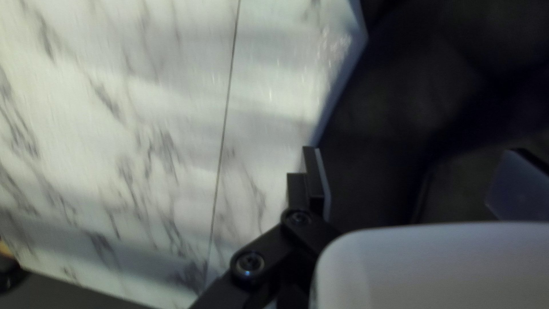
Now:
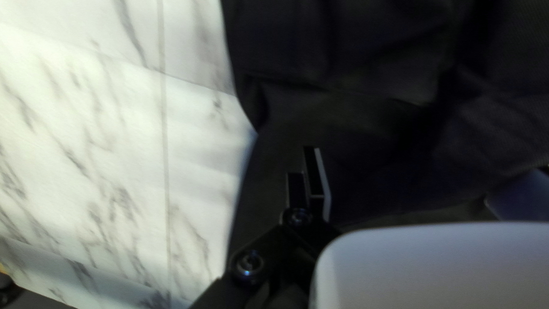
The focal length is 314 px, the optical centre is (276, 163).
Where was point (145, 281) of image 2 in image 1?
[179, 251]
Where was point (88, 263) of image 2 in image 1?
[111, 233]
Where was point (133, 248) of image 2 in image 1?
[169, 211]
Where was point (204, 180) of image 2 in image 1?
[275, 114]
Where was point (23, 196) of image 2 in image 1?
[35, 155]
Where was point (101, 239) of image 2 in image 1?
[130, 203]
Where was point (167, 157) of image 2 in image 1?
[231, 85]
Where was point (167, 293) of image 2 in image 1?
[204, 264]
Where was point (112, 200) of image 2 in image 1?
[150, 150]
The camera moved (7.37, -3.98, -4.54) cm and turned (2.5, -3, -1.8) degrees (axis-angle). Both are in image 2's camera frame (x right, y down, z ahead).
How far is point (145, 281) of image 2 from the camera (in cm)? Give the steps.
Match in image 1: (179, 251)
Lens distortion: small
With the camera's turn undone = (179, 251) rotated by (-2.5, 3, 1.8) degrees = (193, 262)
Disparity in x = 193 − 145 = 48 px
Pixels from centre = 193 − 276 = -83 px
Depth = (focal length × move right − pixels from centre × move ahead) / disparity = (314 × 7.37 − (-83) × (-4.54)) / 48 = (2314.18 − 376.82) / 48 = 1937.36 / 48 = 40.4 cm
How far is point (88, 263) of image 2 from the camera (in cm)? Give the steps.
Match in image 1: (111, 233)
Lens distortion: small
With the camera's turn undone = (111, 233) rotated by (-2.5, 3, 1.8) degrees = (128, 241)
Disparity in x = 128 − 88 = 40 px
Pixels from centre = 128 − 276 = -148 px
Depth = (focal length × move right − pixels from centre × move ahead) / disparity = (314 × 7.37 − (-148) × (-4.54)) / 40 = (2314.18 − 671.92) / 40 = 1642.26 / 40 = 41.1 cm
